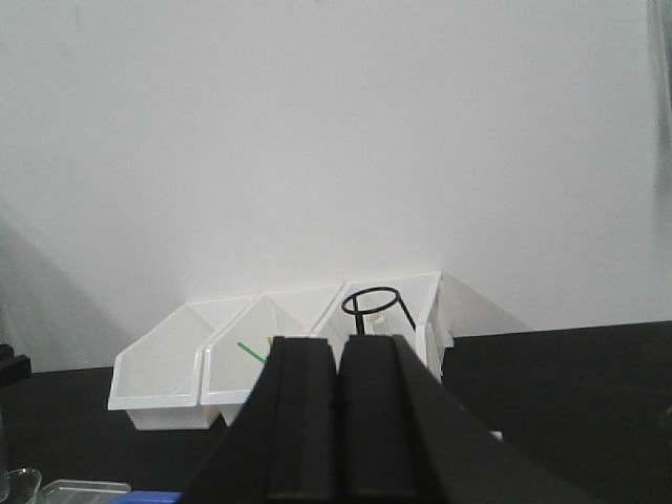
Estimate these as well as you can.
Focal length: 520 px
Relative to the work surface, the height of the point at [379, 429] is 34 centimeters.
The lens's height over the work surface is 40 centimeters.
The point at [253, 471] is 35 centimeters above the work surface.
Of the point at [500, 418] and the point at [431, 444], the point at [431, 444] is higher.
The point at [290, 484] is 35 centimeters above the work surface.
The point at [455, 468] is 35 centimeters above the work surface.
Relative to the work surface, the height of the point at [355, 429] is 34 centimeters.
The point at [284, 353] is 35 centimeters above the work surface.
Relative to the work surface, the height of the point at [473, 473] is 35 centimeters.
